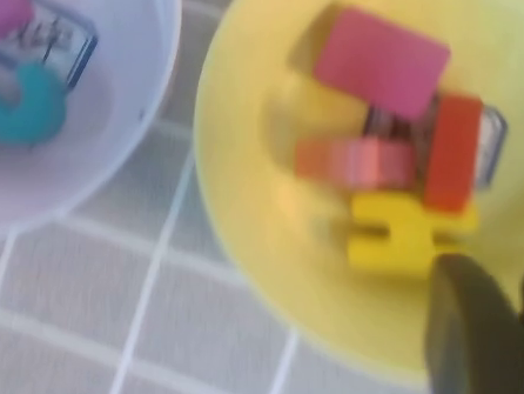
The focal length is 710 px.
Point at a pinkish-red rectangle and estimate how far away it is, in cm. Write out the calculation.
Position in the image: (382, 61)
Edges: (326, 41), (436, 86)
Span in the image = √((436 − 326)² + (86 − 41)²) = 119 px
Actual span ≈ 3.2 cm
Depth = focal length × actual span ÷ span in the image = 710 × 3.2 ÷ 119 = 19.1 cm
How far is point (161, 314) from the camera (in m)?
0.225
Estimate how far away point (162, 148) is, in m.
0.223
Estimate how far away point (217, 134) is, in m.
0.182
